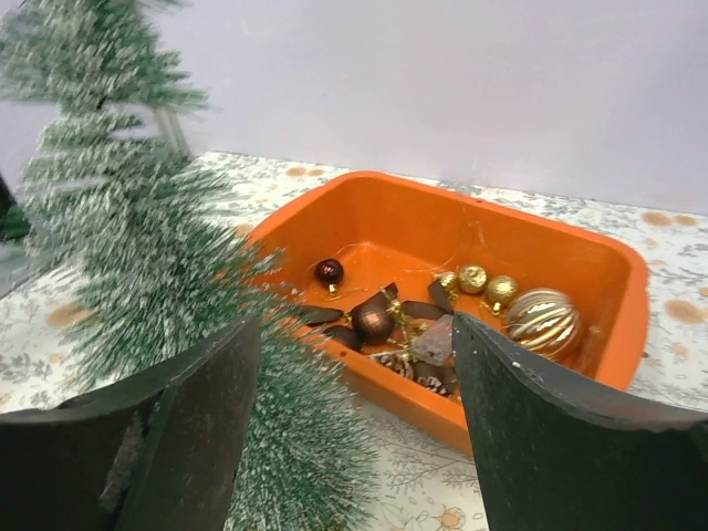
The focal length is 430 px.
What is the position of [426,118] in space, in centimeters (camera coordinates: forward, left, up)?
(71.7, -11.3, 25.1)

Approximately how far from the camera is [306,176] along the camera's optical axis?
0.820 meters

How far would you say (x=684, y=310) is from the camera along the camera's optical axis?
20.07 inches

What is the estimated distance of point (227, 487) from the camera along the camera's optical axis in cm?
11.4

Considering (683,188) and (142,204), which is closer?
(142,204)

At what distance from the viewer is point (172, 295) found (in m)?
0.202

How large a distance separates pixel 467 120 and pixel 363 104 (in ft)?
0.584

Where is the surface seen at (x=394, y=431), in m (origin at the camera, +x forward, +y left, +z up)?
(0.415, -0.035, -0.155)

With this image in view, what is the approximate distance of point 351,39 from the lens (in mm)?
676

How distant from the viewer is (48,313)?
572mm

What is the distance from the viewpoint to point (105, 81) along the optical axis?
0.163 meters

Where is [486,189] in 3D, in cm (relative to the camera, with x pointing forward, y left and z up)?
(74.6, -22.0, 13.9)

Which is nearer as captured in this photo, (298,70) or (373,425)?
(373,425)

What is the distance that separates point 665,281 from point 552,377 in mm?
581

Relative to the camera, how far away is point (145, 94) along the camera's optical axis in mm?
171

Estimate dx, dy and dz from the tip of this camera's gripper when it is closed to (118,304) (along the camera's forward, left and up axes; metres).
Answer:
(0.044, 0.106, 0.004)

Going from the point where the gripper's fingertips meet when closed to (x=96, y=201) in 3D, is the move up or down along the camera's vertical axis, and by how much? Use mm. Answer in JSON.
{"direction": "up", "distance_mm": 47}

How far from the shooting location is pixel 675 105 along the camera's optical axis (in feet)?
1.903

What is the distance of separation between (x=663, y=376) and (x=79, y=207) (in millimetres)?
524

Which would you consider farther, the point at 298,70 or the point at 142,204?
the point at 298,70

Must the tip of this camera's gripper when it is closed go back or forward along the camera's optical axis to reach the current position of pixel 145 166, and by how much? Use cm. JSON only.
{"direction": "forward", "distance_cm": 3.5}

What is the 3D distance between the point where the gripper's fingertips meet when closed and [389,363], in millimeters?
288

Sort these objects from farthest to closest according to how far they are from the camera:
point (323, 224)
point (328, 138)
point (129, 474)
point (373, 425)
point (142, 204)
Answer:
point (328, 138) → point (323, 224) → point (373, 425) → point (142, 204) → point (129, 474)

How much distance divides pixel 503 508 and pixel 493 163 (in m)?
0.694

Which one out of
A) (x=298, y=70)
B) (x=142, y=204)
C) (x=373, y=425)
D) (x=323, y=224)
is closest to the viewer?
(x=142, y=204)

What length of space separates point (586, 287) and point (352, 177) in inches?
12.44

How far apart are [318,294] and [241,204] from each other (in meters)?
0.291
